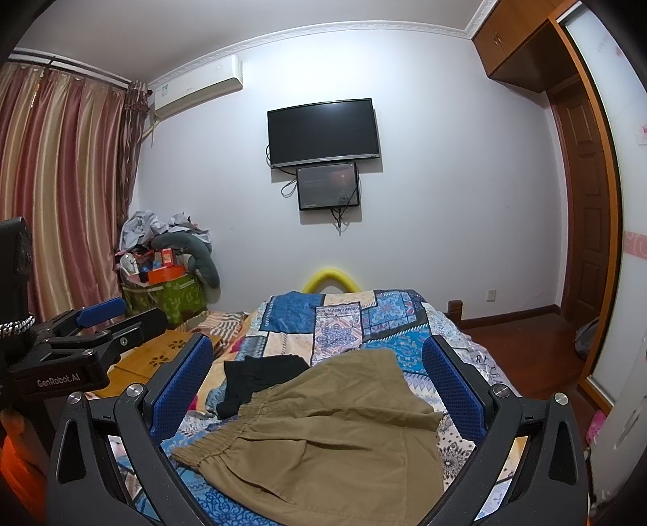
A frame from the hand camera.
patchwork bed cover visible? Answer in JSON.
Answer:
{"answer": true}
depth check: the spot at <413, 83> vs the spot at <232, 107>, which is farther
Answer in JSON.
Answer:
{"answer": "spot at <232, 107>"}
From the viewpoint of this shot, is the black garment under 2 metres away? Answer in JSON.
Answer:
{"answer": true}
